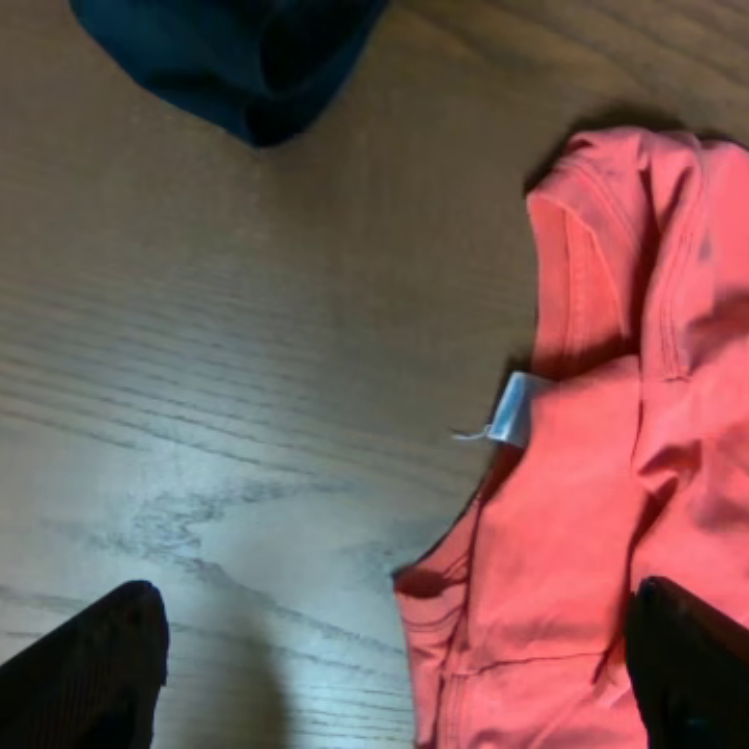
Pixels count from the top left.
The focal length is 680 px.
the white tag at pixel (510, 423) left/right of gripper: right
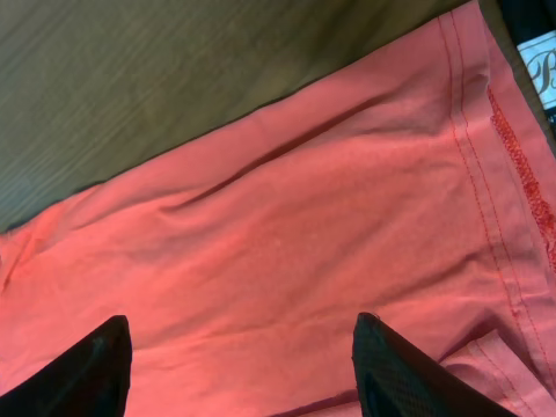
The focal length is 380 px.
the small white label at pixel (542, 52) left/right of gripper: right
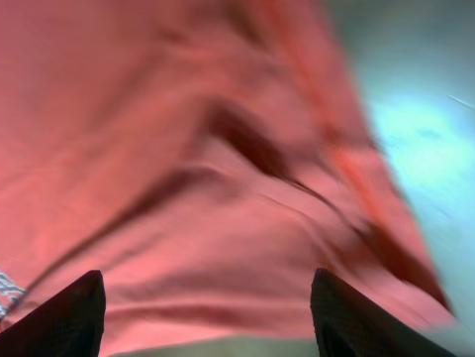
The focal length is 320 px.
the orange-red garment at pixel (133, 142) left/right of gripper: left
